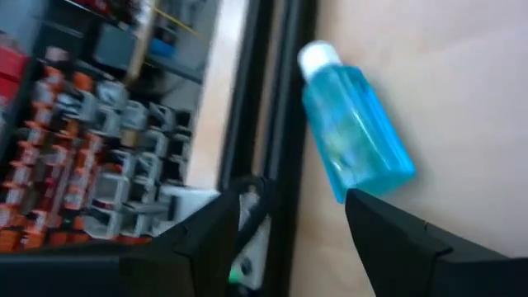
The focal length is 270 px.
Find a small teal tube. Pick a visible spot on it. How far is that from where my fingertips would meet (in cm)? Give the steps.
Where the fingertips would meet: at (291, 197), depth: about 11.0 cm
Small teal tube: at (353, 130), depth: about 12.3 cm
Forward = object depth - fingertip depth = 12.3 - 11.0 = 1.3 cm
Right of the fingertips: about 3.0 cm
Down from the fingertips: about -2.8 cm
Distance = sqrt(forward^2 + right^2 + down^2) = sqrt(1.3^2 + 3.0^2 + (-2.8)^2) = 4.3 cm
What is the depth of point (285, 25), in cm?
19.3
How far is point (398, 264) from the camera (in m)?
0.070
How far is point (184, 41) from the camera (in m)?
3.180
